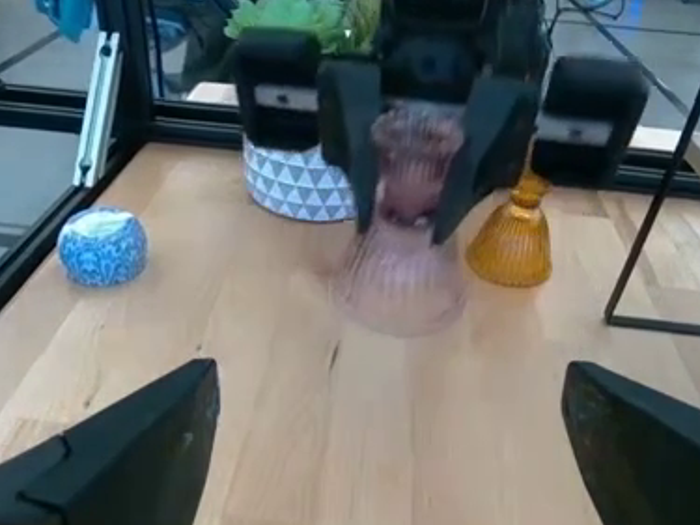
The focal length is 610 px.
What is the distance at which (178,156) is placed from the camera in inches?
24.03

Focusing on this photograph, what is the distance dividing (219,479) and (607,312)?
0.298 metres

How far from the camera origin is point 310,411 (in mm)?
354

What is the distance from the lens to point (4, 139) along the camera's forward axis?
96.08 inches

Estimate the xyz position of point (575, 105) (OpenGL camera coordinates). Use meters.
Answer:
(0.099, 0.068, -0.269)

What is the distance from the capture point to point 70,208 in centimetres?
51.7

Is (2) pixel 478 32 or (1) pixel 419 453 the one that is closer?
(2) pixel 478 32

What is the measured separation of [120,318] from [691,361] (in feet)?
1.286

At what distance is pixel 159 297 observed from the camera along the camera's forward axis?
0.429 m

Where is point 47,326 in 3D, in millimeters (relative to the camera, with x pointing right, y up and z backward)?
(-201, -42, -397)

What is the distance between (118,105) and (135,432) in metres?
0.588

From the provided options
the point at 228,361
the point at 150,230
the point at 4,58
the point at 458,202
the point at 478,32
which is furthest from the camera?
the point at 4,58

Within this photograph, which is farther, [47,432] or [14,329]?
[14,329]

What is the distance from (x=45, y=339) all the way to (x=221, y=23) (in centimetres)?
31.9

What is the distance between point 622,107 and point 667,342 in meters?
0.232

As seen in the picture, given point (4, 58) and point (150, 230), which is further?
point (4, 58)

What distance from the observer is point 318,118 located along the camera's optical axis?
11.29 inches

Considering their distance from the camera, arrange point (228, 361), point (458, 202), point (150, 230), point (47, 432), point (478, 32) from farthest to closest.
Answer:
point (150, 230)
point (228, 361)
point (47, 432)
point (478, 32)
point (458, 202)

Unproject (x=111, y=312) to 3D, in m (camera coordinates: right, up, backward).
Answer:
(-0.164, -0.035, -0.412)

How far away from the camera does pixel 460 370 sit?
39.2 centimetres

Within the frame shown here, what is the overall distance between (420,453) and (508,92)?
197mm

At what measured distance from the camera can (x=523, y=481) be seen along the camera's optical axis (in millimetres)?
326

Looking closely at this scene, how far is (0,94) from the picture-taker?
0.660 metres
